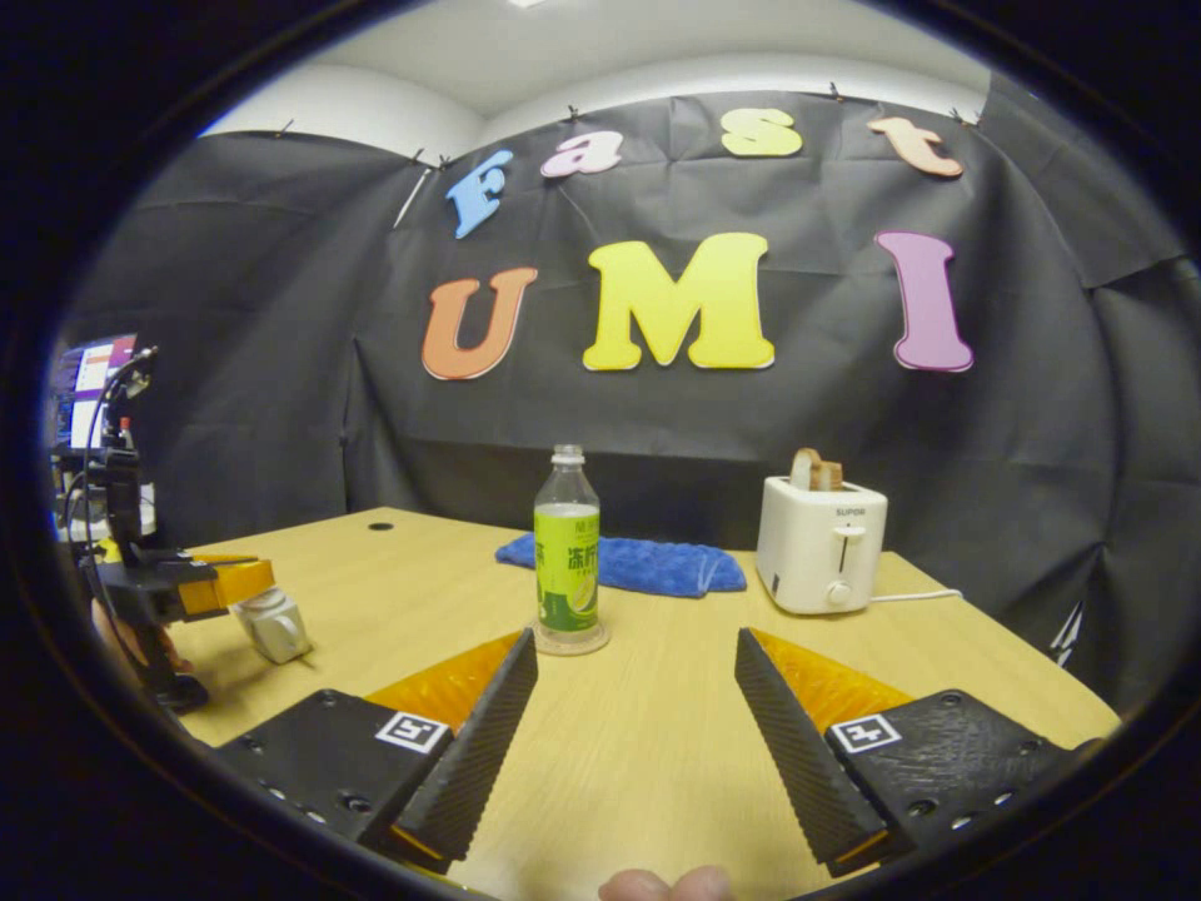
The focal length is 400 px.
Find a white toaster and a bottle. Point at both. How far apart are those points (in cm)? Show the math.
White toaster: at (822, 546), depth ~ 40.0 cm
Bottle: at (567, 549), depth ~ 35.2 cm
Difference across the image ~ 26.7 cm
Depth difference = 40.0 - 35.2 = 4.8 cm
Straight-line distance = sqrt(difference across the image**2 + depth difference**2) = sqrt(26.7**2 + 4.8**2) = 27.1 cm
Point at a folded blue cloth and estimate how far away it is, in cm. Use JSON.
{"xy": [651, 566], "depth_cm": 56.4}
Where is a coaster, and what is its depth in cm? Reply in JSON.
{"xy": [569, 646], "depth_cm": 35.8}
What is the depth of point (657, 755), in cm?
20.5
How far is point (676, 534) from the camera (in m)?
0.718
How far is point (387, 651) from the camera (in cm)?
29.5
